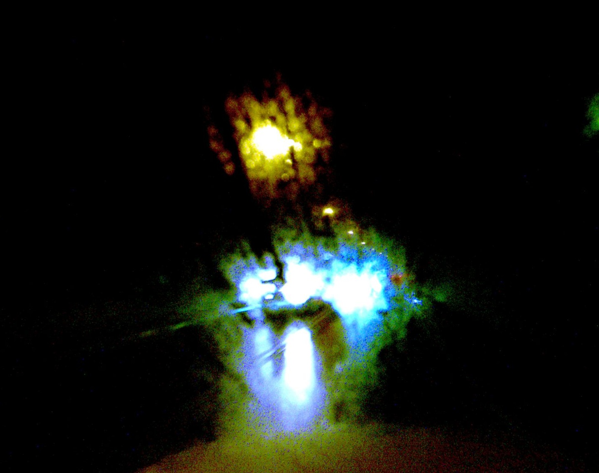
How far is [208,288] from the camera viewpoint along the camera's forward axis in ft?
59.3

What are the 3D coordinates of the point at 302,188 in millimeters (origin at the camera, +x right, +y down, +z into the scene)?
(144, -1802, 15669)

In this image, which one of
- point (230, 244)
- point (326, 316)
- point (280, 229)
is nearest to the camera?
point (326, 316)

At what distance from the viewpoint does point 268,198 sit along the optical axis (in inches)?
732

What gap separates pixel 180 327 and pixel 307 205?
33.1 feet

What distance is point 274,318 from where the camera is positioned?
16267 mm

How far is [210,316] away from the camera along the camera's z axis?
47.5ft

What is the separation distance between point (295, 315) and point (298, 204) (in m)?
6.31

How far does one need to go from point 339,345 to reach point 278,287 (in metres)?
7.82

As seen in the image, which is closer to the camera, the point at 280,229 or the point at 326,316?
the point at 326,316

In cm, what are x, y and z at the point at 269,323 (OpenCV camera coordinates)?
(-117, 338, 1604)

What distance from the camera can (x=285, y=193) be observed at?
17.7m

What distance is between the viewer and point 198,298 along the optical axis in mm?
17032

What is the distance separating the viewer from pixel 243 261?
2222 cm

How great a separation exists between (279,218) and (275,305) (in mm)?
8476

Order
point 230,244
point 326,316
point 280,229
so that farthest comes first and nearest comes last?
point 280,229, point 230,244, point 326,316

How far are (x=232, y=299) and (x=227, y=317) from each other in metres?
4.41

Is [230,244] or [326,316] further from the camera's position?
[230,244]

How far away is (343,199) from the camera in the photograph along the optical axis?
18.9 m

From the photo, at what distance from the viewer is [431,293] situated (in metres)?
23.0

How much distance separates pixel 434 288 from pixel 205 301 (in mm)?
13112

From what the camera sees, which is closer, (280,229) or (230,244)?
(230,244)

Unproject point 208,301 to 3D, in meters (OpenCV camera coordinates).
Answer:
(-3.79, 2.74, 17.68)
